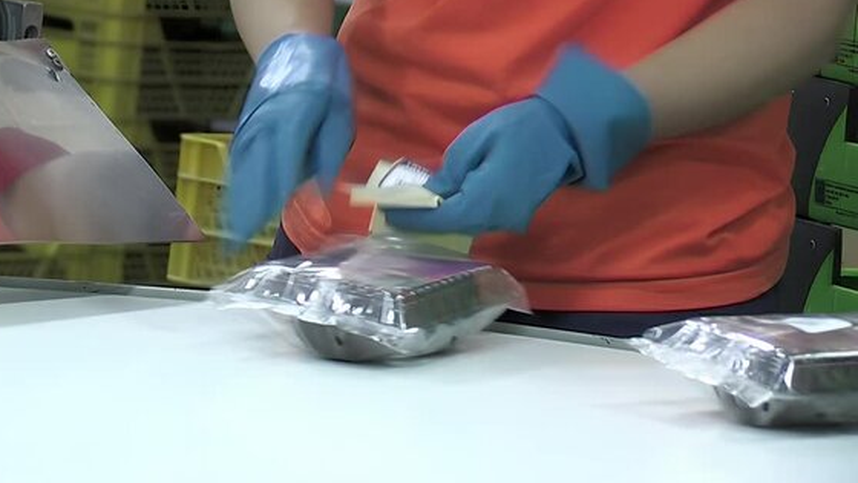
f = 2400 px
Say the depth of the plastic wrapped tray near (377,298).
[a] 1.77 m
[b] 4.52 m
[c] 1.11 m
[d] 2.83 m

a

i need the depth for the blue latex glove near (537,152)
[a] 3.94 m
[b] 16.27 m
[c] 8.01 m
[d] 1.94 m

d

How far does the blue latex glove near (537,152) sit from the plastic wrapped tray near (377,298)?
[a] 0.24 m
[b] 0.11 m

a

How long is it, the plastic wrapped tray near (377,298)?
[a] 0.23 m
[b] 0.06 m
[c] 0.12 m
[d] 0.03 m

a

